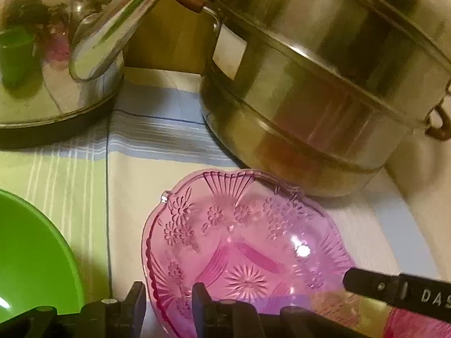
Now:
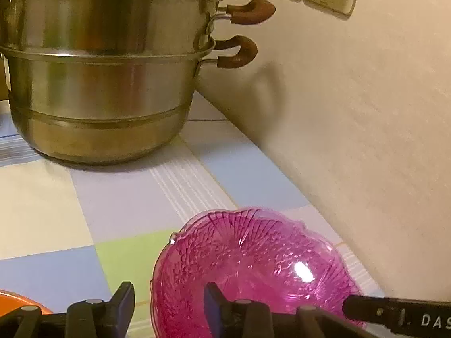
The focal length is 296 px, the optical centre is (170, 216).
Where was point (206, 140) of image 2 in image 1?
[372, 186]
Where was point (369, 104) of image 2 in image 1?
out of view
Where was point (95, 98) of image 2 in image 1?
[343, 135]
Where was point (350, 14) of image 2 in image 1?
out of view
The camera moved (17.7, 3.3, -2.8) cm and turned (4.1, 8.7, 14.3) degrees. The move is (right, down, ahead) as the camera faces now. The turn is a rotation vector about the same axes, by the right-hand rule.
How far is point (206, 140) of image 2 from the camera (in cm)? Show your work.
In image 1: (372, 186)
Lens distortion: too large to triangulate
Depth by eye: about 44.9 cm
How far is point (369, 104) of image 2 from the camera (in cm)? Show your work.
In image 1: out of view, so can't triangulate
Depth by eye: about 28.1 cm
